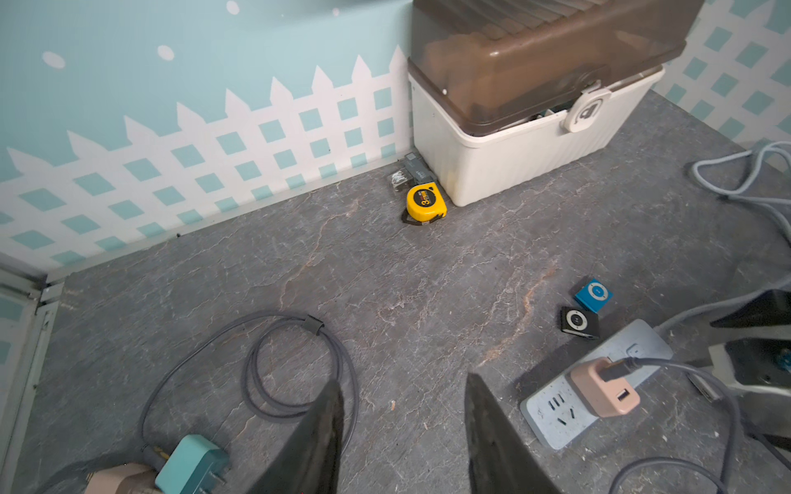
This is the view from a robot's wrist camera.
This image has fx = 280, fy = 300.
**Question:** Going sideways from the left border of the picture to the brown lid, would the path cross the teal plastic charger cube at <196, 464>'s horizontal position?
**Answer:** yes

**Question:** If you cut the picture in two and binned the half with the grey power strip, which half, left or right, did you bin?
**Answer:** right

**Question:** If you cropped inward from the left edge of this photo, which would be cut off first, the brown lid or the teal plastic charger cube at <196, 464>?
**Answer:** the teal plastic charger cube

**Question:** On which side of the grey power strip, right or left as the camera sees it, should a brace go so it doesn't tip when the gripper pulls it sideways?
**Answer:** left

